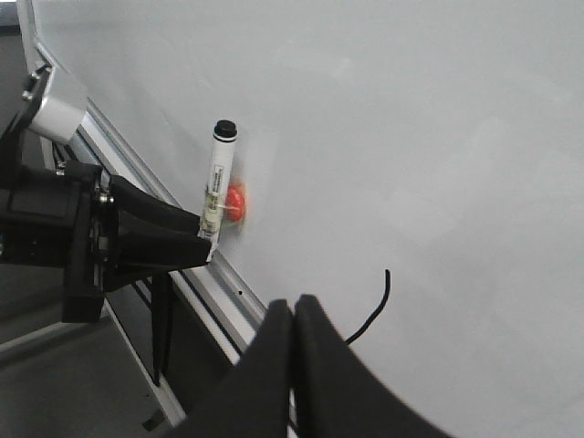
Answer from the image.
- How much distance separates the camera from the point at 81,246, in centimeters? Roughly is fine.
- I'd estimate 25 centimeters.
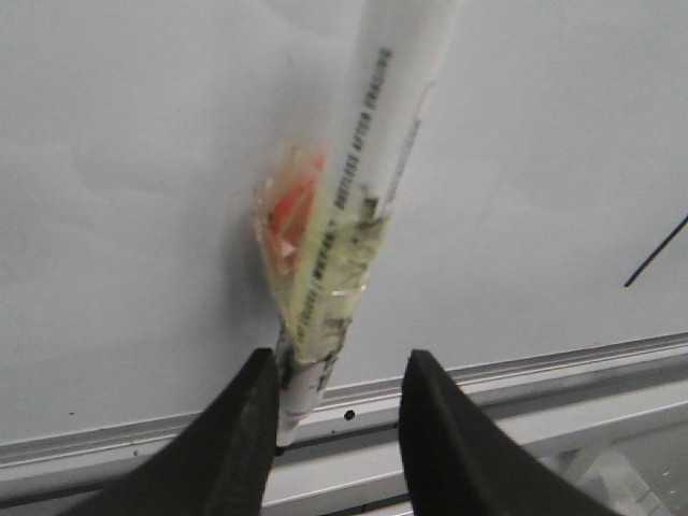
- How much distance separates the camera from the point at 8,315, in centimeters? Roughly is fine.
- I'd estimate 11 centimeters.
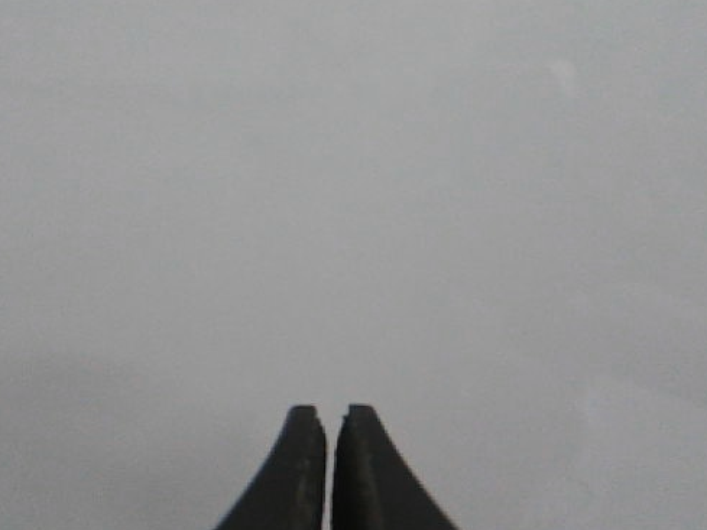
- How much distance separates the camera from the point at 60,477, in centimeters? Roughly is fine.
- I'd estimate 27 centimeters.
